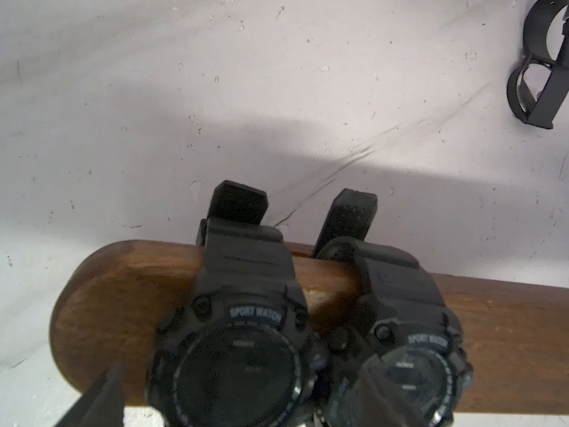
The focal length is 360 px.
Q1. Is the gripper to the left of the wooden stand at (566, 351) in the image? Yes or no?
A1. yes

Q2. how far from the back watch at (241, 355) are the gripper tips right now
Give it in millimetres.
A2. 8 millimeters from the fingertips.

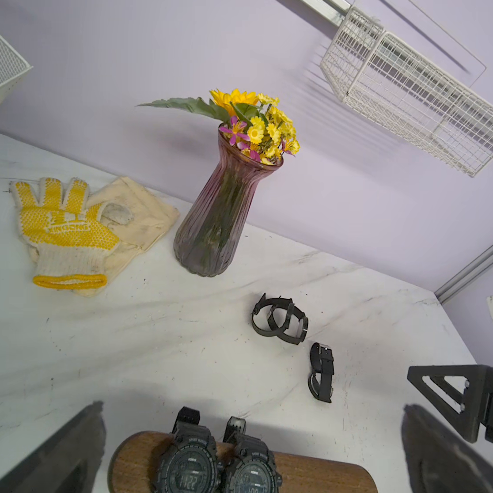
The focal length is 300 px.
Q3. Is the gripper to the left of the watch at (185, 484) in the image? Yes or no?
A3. no

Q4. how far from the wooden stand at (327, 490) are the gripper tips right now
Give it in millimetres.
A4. 253 millimeters from the fingertips.

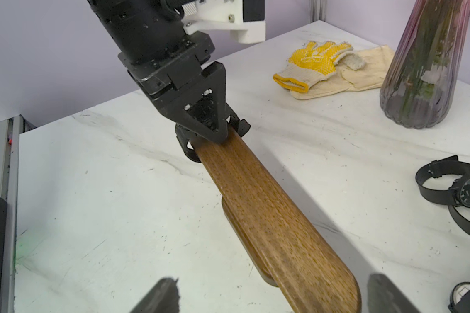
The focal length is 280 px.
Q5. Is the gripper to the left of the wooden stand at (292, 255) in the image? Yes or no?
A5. yes

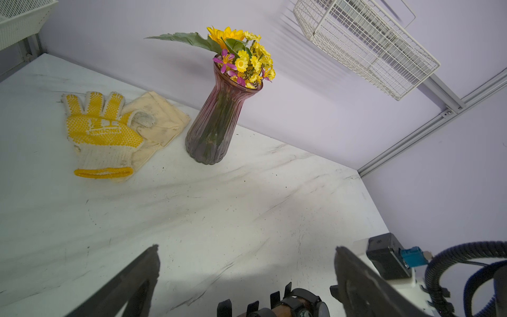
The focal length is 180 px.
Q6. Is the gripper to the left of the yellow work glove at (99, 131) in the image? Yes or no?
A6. no

